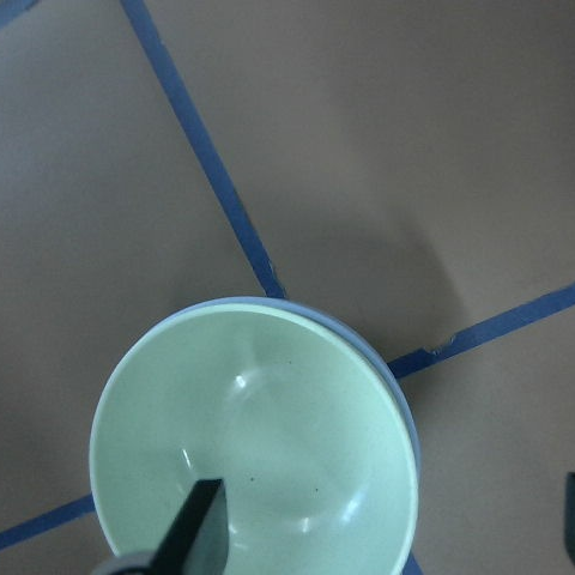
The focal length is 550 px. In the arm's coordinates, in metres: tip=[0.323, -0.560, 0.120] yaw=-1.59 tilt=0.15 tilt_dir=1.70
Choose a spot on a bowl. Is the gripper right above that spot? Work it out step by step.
Bowl: at (248, 394)
Going straight down, the gripper lands at: (402, 437)
Offset right in the picture ≈ -0.079 m
Offset up in the picture ≈ -0.007 m (measured parallel to the ground, though from here the point appears above the landing spot)
Picture right, in the arm's axes = (cos(yaw), sin(yaw)) = (cos(-1.59), sin(-1.59)) = (-0.019, -1.000)
Picture up, in the arm's axes = (-sin(yaw), cos(yaw)) = (1.000, -0.019)
Move = offset right · picture right + offset up · picture up = -0.079 · (-0.019, -1.000) + (-0.007) · (1.000, -0.019) = (-0.005, 0.079) m
Target = tip + move = (0.323, -0.560) + (-0.005, 0.079) = (0.318, -0.481) m
Length of the move = √((-0.005)² + 0.079²) = 0.079 m
Lined up (within 0.02 m)? 0.079 ≥ 0.02, so no
